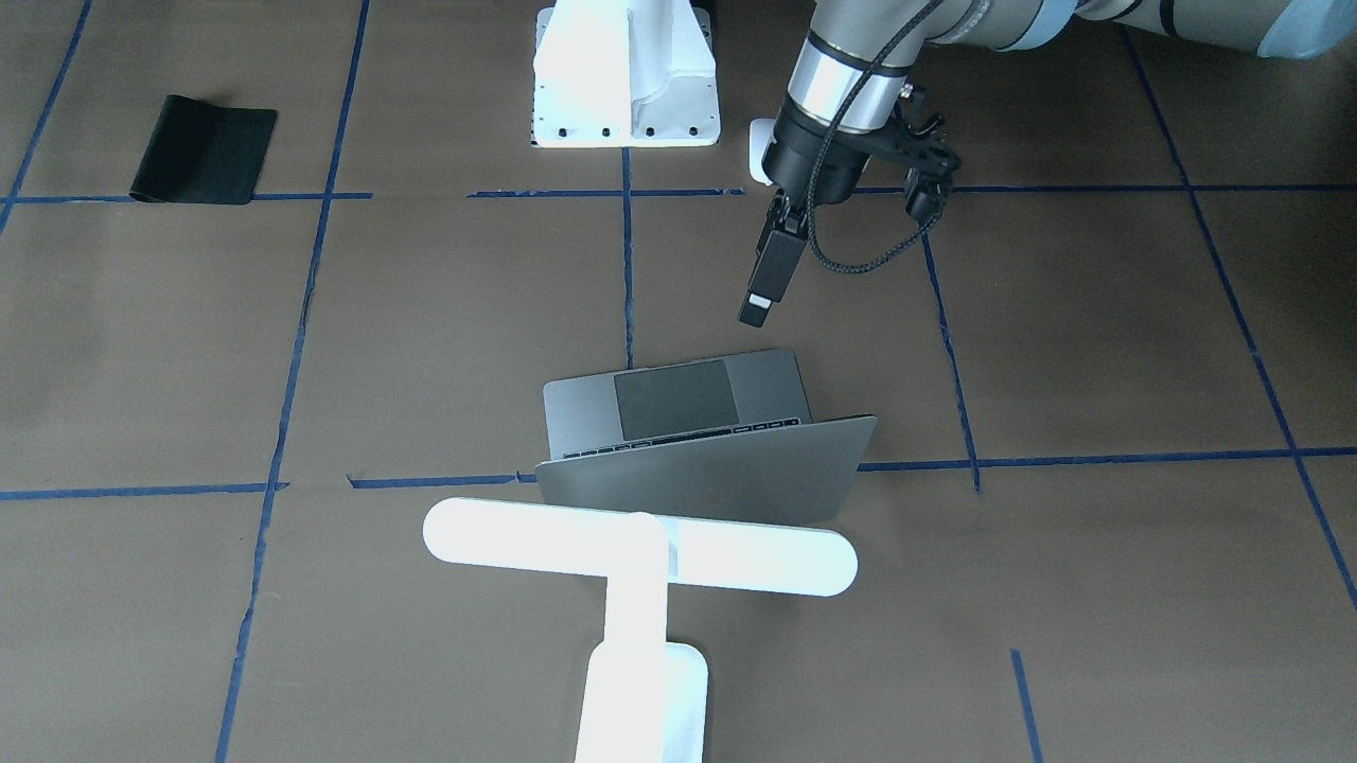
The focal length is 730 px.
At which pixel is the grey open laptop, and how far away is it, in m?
(732, 443), 0.641 m
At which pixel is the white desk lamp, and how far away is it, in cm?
(645, 702), 41.6 cm
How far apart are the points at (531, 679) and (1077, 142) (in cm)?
103.5
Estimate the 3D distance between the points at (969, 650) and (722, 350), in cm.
43.1
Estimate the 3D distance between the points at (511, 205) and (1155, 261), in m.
0.870
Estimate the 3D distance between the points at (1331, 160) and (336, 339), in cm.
141.3
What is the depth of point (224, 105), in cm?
102.6
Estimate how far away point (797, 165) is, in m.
0.527
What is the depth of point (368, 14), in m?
1.115
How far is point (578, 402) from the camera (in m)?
0.854
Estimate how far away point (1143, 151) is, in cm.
107.1
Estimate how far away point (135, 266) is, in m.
0.921
